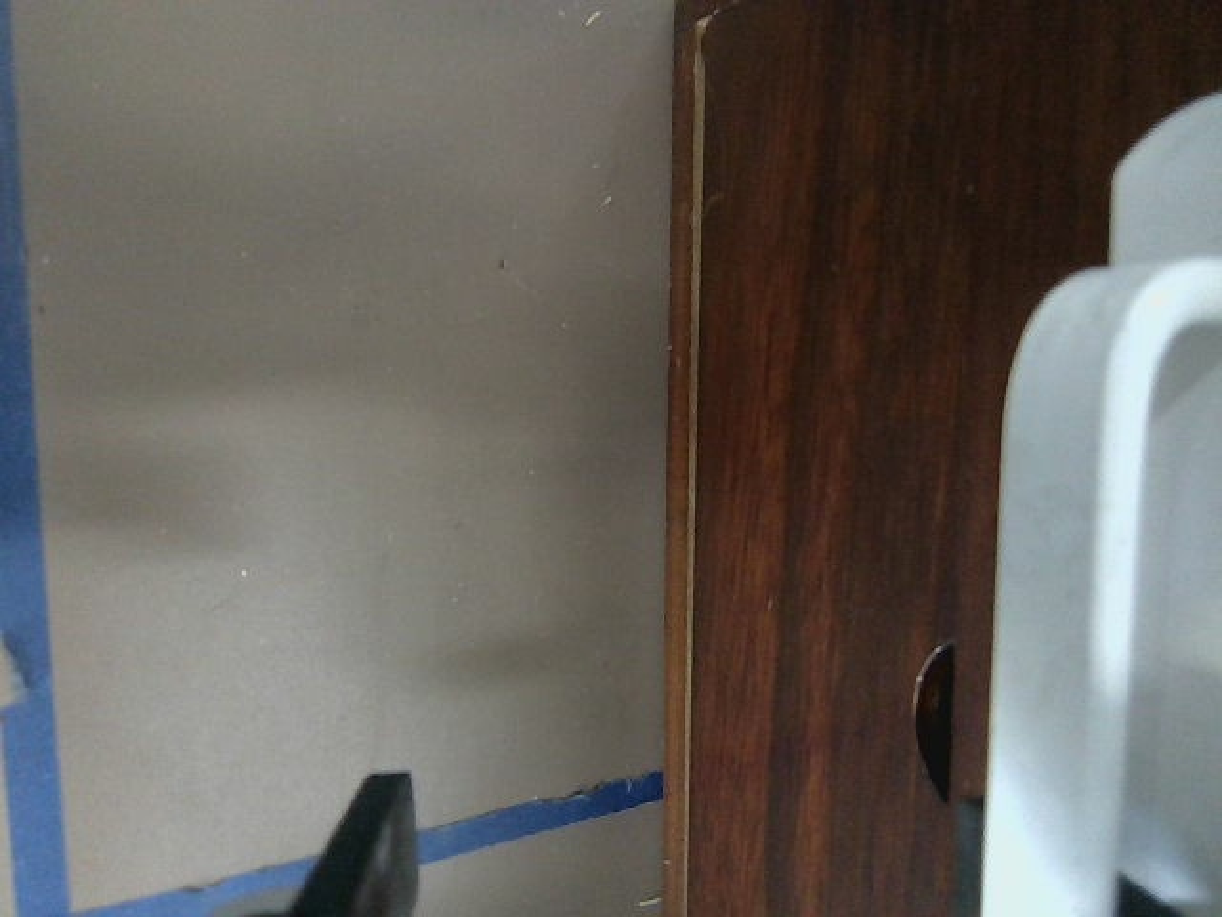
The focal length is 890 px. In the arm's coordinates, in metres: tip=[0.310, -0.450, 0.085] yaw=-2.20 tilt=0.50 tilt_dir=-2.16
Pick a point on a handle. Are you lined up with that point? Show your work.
Handle: at (1108, 574)
Where the gripper would land: (498, 653)
Gap right in the image ≈ 0.009 m
Gap up in the image ≈ 0.050 m
Image right, in the arm's axes = (cos(yaw), sin(yaw)) = (cos(-2.20), sin(-2.20)) = (-0.589, -0.808)
Image up, in the arm's axes = (-sin(yaw), cos(yaw)) = (0.808, -0.589)
Move = gap right × image right + gap up × image up = 0.009 × (-0.589, -0.808) + 0.050 × (0.808, -0.589) = (0.035, -0.037) m
Goal = tip + move = (0.310, -0.450) + (0.035, -0.037) = (0.345, -0.487) m
Distance to move = √(0.035² + (-0.037)²) = 0.051 m
Lined up (within 0.02 m)? 0.051 ≥ 0.02, so no
